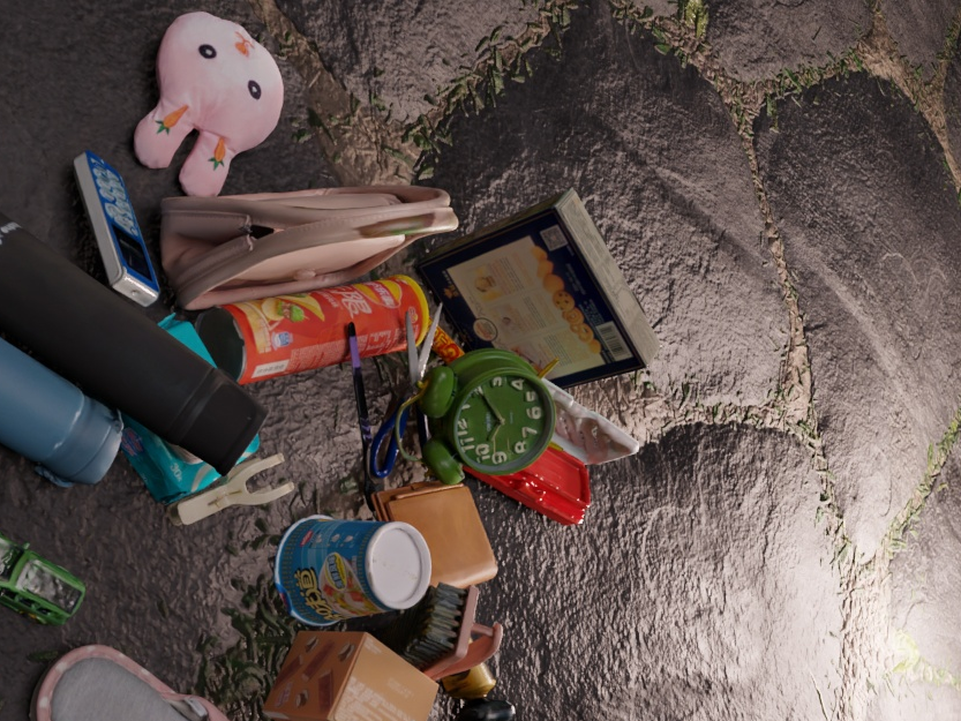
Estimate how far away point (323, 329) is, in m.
0.887
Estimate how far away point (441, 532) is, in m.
0.960
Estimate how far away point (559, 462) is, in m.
1.026
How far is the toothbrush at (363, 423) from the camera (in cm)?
93.5
